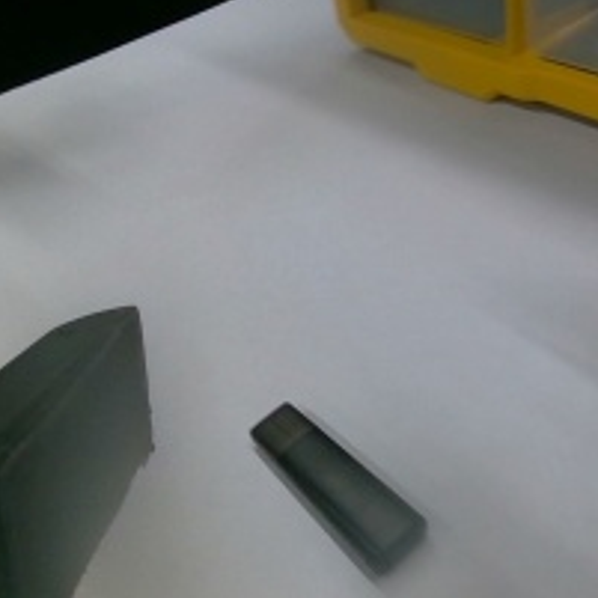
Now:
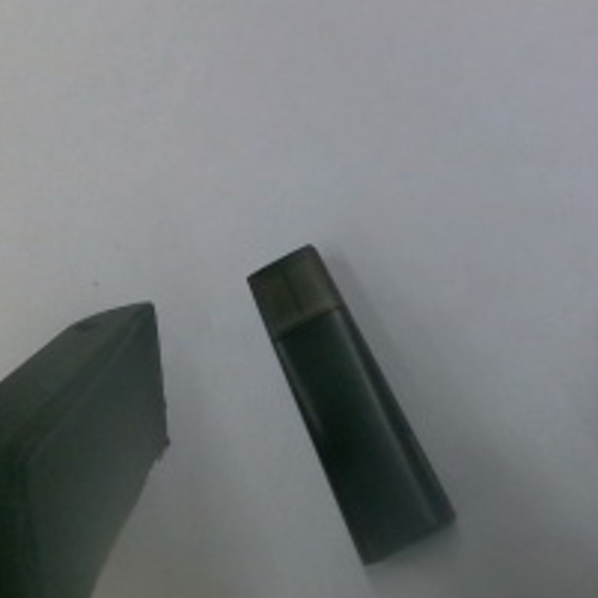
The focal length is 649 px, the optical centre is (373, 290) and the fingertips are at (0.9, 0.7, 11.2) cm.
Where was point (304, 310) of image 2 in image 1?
[291, 437]
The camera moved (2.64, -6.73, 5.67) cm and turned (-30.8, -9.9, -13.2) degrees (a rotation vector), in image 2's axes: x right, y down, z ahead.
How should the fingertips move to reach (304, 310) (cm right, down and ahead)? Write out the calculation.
Match in image 1: (291, 437)
Lens distortion: small
Without the rotation = (291, 437) rotated by (30.8, 9.9, 13.2) degrees = (414, 71)
Shift in y = 71 - 310 = -239 px
Pixels from centre = 71 - 290 = -219 px
Depth = (focal length * move down - pixels from centre * move ahead) / shift = (649 * (-6.73) - (-219) * 5.67) / (-239) = (-4367.77 - (-1241.73)) / (-239) = -3126.04 / (-239) = 13.1 cm
Right of the camera = (x - centre x) * depth / focal length = (304 - 373) * 13.1 / 649 = -1.4 cm
Down from the camera = (y - centre y) * depth / focal length = (310 - 290) * 13.1 / 649 = 0.4 cm
Offset = (right, down, depth) - fingertips = (-1.4, 0.4, 13.1) - (0.9, 0.7, 11.2) = (-2.3, -0.3, 1.9) cm
Would closing now pinch that exact spot? no
